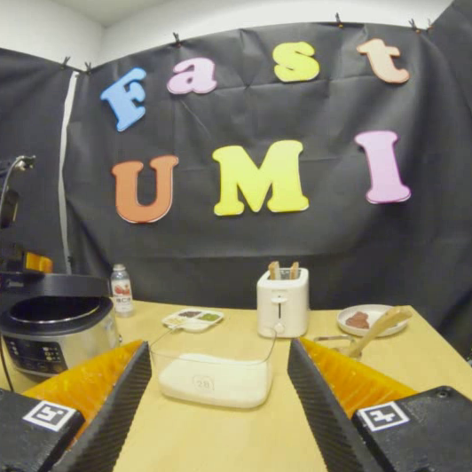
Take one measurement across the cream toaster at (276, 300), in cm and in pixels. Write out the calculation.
Real size ~ 13.5 cm
Endpoints: (256, 300), (309, 300)
Apparent size = 309 - 256 = 53 px
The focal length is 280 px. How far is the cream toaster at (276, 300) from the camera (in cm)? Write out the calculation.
Distance from the camera = focal length * real size / apparent size = 280 * 13.5 / 53 = 71.3 cm
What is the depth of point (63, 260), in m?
1.305
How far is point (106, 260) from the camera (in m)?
1.214
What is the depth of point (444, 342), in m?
0.483
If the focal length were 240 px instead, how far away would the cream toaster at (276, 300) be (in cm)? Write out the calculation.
Distance from the camera = focal length * real size / apparent size = 240 * 13.5 / 53 = 61.1 cm
